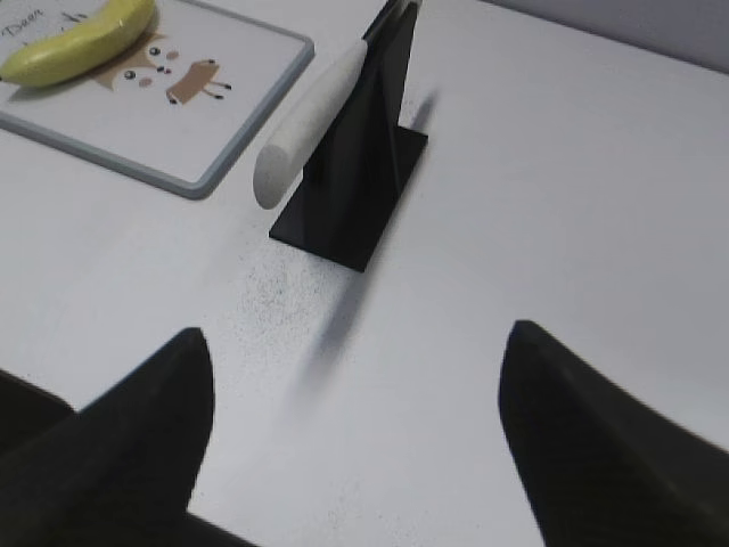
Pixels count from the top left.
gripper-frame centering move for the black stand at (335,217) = 1 cm to the left / 7 cm down
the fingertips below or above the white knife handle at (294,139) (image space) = below
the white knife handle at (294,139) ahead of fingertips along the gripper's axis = 18 cm
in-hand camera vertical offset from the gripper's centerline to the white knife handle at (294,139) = 1 cm up
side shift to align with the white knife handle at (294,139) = 3 cm to the left
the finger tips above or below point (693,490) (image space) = above
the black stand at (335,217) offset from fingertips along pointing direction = 27 cm
